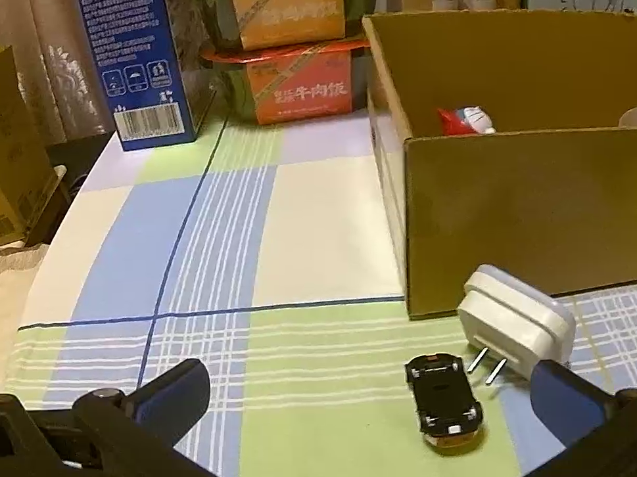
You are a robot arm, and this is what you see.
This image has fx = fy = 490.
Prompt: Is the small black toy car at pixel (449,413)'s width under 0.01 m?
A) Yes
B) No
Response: B

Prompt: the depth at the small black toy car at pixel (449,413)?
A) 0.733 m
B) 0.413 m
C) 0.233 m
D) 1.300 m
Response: C

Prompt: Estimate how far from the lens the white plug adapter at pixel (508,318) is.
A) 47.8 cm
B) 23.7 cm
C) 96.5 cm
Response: B

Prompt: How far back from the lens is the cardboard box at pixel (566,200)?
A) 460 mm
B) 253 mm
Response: B

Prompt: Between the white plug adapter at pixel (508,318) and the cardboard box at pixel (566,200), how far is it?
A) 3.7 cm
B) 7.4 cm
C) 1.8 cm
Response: B

